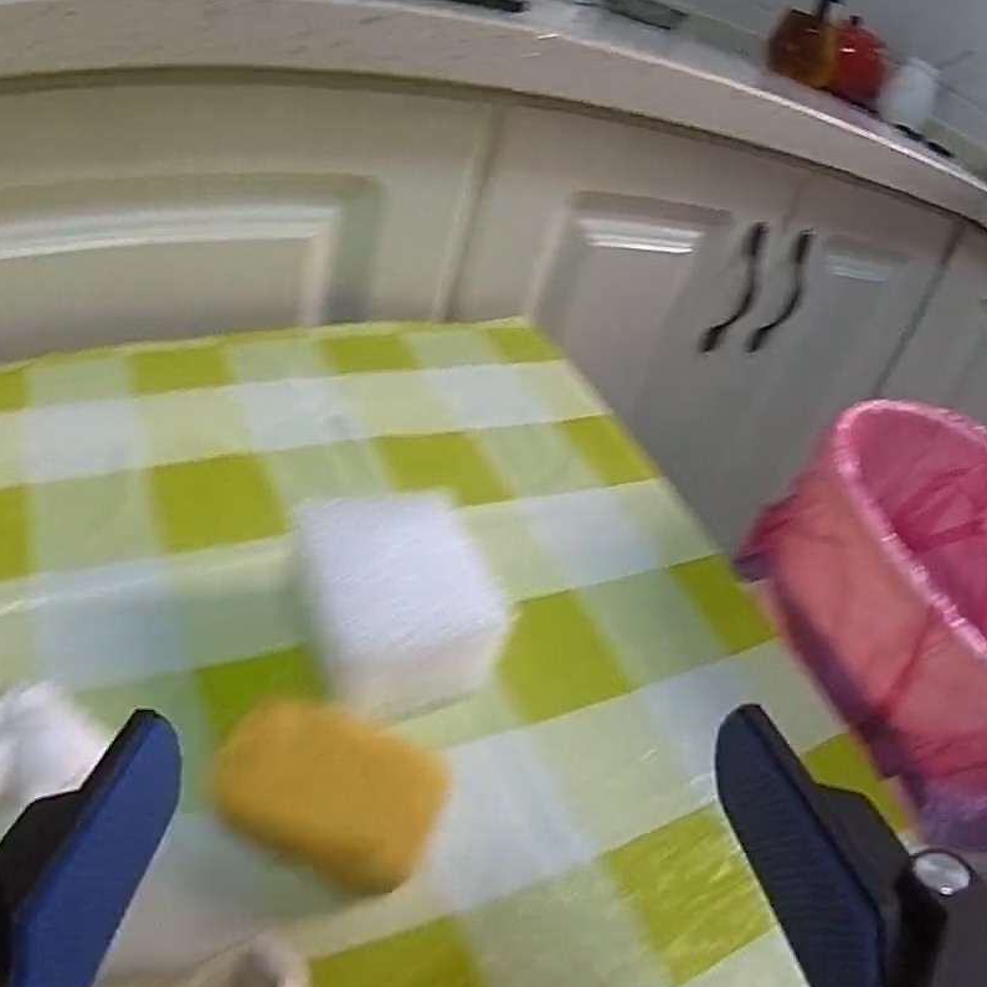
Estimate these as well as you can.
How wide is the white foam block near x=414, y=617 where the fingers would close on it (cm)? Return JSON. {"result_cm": 6.3}
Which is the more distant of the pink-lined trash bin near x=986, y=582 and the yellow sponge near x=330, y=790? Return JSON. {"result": "pink-lined trash bin"}
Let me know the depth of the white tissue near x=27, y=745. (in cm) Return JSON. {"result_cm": 19.0}
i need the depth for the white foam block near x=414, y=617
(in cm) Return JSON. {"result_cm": 24.5}
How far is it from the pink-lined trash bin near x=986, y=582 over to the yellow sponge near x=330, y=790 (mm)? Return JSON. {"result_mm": 468}
